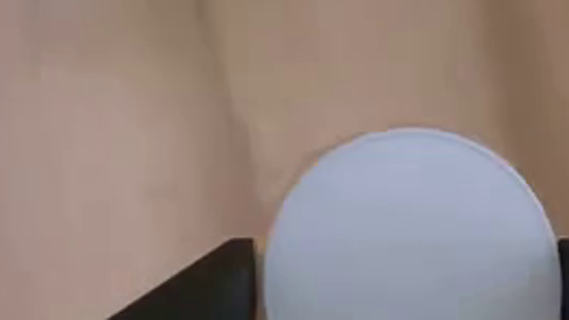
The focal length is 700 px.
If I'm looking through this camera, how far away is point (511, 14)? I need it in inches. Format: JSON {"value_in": 12.1}
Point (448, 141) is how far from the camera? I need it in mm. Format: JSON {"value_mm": 104}
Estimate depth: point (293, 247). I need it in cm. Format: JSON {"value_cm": 10.2}
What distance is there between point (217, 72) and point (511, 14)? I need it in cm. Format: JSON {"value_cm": 13.3}
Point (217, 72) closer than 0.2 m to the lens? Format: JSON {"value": false}
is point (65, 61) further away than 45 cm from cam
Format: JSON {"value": false}
